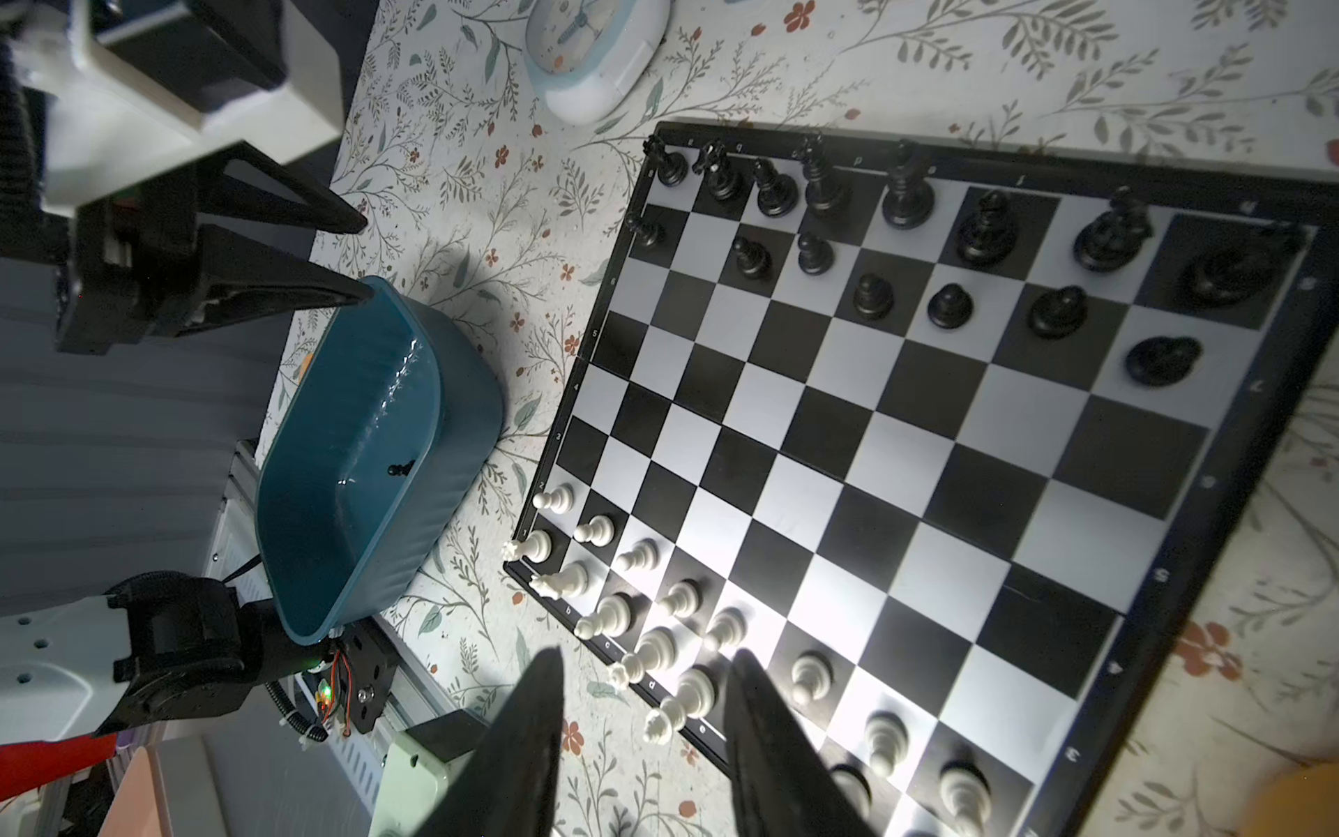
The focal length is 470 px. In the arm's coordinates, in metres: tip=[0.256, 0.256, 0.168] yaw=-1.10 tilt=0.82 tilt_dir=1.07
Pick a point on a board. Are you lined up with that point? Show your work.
Board: at (955, 513)
Going straight down, the gripper lands at: (804, 576)
Offset right in the picture ≈ 0.061 m
Offset up in the picture ≈ 0.027 m
Picture right, in the arm's axes = (cos(yaw), sin(yaw)) = (cos(-1.10), sin(-1.10)) = (0.454, -0.891)
Picture up, in the arm's axes = (-sin(yaw), cos(yaw)) = (0.891, 0.454)
Move = offset right × picture right + offset up × picture up = 0.061 × (0.454, -0.891) + 0.027 × (0.891, 0.454) = (0.052, -0.042) m
Goal = tip + move = (0.256, 0.256) + (0.052, -0.042) = (0.308, 0.214) m
Length of the move = √(0.052² + (-0.042)²) = 0.067 m
Lined up (within 0.02 m)? 0.067 ≥ 0.02, so no
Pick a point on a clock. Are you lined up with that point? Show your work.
Clock: at (593, 42)
Going straight down, the gripper lands at: (804, 576)
Offset right in the picture ≈ -0.107 m
Offset up in the picture ≈ 0.302 m
Picture right, in the arm's axes = (cos(yaw), sin(yaw)) = (cos(-1.10), sin(-1.10)) = (0.454, -0.891)
Picture up, in the arm's axes = (-sin(yaw), cos(yaw)) = (0.891, 0.454)
Move = offset right × picture right + offset up × picture up = -0.107 × (0.454, -0.891) + 0.302 × (0.891, 0.454) = (0.221, 0.232) m
Goal = tip + move = (0.256, 0.256) + (0.221, 0.232) = (0.477, 0.488) m
Length of the move = √(0.221² + 0.232²) = 0.320 m
Lined up (within 0.02 m)? 0.320 ≥ 0.02, so no
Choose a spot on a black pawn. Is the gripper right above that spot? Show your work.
Black pawn: at (1057, 315)
Going straight down, the gripper lands at: (804, 576)
Offset right in the picture ≈ 0.098 m
Offset up in the picture ≈ 0.093 m
Picture right, in the arm's axes = (cos(yaw), sin(yaw)) = (cos(-1.10), sin(-1.10)) = (0.454, -0.891)
Picture up, in the arm's axes = (-sin(yaw), cos(yaw)) = (0.891, 0.454)
Move = offset right × picture right + offset up × picture up = 0.098 × (0.454, -0.891) + 0.093 × (0.891, 0.454) = (0.127, -0.045) m
Goal = tip + move = (0.256, 0.256) + (0.127, -0.045) = (0.383, 0.211) m
Length of the move = √(0.127² + (-0.045)²) = 0.135 m
Lined up (within 0.02 m)? 0.135 ≥ 0.02, so no
